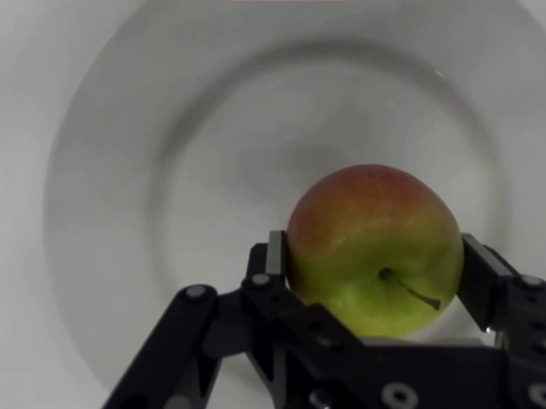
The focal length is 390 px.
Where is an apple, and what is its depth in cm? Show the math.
Pixel: (372, 233)
Endpoints: (298, 201), (452, 298)
Size in the image = √((452 - 298)² + (298 - 201)²) = 182 px
Real size ≈ 6.7 cm
Distance from the camera = focal length × real size / size in the image = 390 × 6.7 / 182 = 14.4 cm
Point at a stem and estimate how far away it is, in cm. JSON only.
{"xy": [414, 292], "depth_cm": 13.9}
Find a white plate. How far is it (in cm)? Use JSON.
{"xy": [97, 199], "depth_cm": 17.6}
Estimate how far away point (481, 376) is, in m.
0.079
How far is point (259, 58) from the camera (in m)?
0.174
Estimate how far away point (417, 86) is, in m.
0.180
